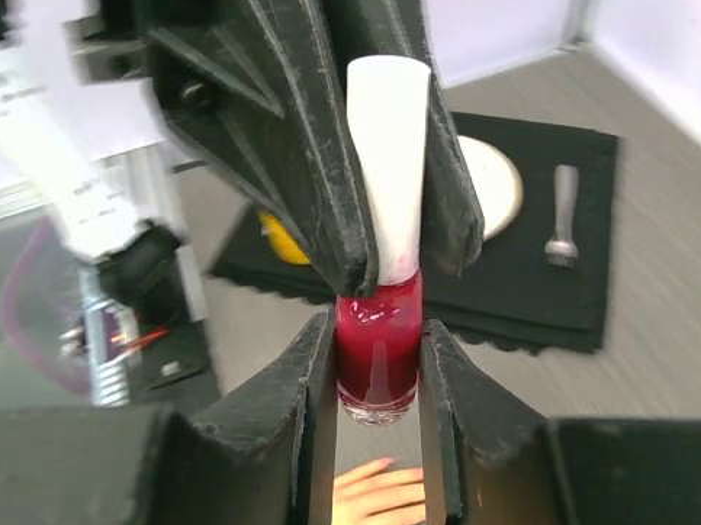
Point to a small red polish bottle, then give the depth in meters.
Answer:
(378, 351), 0.124 meters

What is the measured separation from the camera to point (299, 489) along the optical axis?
0.251ft

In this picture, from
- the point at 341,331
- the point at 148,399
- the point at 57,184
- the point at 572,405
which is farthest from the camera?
the point at 148,399

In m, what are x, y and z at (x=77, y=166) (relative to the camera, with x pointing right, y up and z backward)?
(-0.233, 0.083, -0.502)

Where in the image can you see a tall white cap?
(388, 176)

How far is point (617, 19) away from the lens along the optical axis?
87.9 cm

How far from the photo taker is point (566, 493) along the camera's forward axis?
0.126 feet

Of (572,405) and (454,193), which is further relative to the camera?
(572,405)

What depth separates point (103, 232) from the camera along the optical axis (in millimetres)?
535

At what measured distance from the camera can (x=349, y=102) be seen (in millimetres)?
107

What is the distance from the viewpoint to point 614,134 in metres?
0.78

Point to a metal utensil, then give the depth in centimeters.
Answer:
[560, 212], 69.4 centimeters

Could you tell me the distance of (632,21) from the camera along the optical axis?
0.85 m

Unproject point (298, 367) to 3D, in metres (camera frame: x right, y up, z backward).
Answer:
(-0.009, -0.019, -0.105)

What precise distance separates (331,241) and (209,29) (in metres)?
0.06

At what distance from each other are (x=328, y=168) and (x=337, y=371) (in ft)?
0.17

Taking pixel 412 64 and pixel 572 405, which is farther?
pixel 572 405

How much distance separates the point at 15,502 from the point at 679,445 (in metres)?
0.04

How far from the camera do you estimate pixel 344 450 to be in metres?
0.56

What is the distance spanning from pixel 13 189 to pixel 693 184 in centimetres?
92.8
